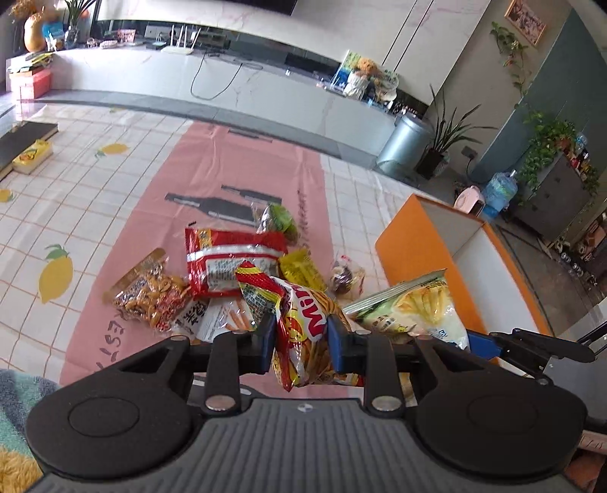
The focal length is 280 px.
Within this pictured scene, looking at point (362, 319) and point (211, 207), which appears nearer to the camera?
point (362, 319)

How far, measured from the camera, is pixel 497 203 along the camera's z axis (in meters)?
2.067

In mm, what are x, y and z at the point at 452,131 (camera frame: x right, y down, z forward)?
(1057, -871, 1687)

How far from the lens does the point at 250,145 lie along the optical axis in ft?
1.754

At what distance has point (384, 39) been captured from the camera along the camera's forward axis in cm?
141.5

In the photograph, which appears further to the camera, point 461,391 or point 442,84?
point 442,84

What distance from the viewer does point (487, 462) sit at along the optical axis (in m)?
0.034

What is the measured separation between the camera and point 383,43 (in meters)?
1.441

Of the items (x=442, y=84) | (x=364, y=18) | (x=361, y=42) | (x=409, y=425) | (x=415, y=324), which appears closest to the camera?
(x=409, y=425)

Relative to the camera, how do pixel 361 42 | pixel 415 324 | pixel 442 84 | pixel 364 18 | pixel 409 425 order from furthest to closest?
pixel 442 84 > pixel 361 42 > pixel 364 18 > pixel 415 324 > pixel 409 425

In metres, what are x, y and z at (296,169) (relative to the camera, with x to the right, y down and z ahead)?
(-0.016, -0.163, 0.532)

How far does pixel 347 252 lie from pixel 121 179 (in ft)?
1.207

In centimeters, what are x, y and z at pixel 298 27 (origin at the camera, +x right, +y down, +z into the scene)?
(-3.9, -142.6, 135.9)

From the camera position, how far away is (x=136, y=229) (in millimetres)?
312

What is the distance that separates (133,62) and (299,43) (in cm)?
105.5

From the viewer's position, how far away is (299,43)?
1.447 m

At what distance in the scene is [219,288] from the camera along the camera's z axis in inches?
11.00

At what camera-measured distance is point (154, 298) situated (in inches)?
9.67

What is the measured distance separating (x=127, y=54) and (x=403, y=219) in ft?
6.014

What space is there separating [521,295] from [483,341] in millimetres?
300

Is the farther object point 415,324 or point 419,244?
point 419,244

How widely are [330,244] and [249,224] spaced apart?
12.4 cm

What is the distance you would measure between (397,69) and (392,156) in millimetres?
666
